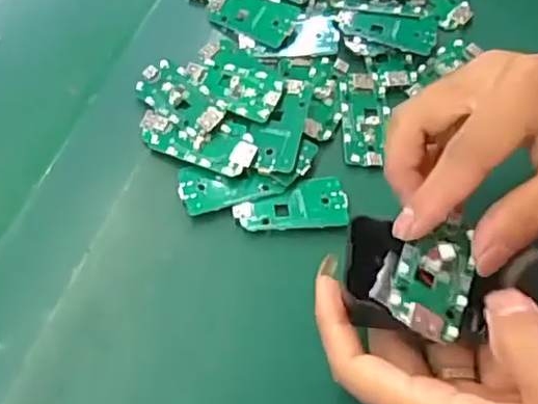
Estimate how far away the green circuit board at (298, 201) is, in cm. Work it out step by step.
Endpoints: (232, 208), (348, 202)
True size ≈ 6.6 cm
Size in pixels = sqrt((348 - 232)^2 + (208 - 202)^2) = 116 px
Focal length ≈ 630 px
Distance from the camera = focal length * true size / size in pixels = 630 * 6.6 / 116 = 35.8 cm
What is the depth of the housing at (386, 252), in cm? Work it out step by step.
Endpoints: (343, 279), (498, 279)
True size ≈ 6.6 cm
Size in pixels = 498 - 343 = 155 px
Distance from the camera = focal length * true size / size in pixels = 630 * 6.6 / 155 = 26.8 cm
